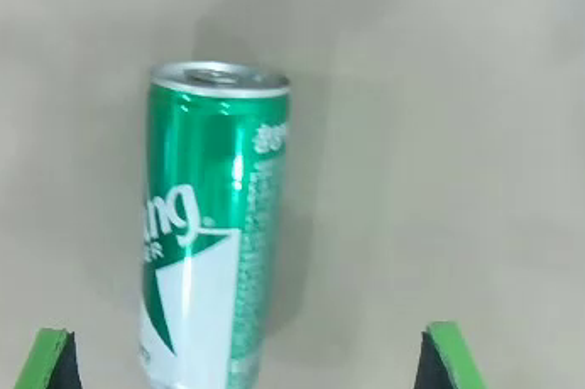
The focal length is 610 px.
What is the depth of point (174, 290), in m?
0.223
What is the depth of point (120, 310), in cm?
29.3
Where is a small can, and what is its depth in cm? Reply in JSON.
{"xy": [217, 114], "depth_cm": 20.1}
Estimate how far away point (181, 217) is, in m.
0.213
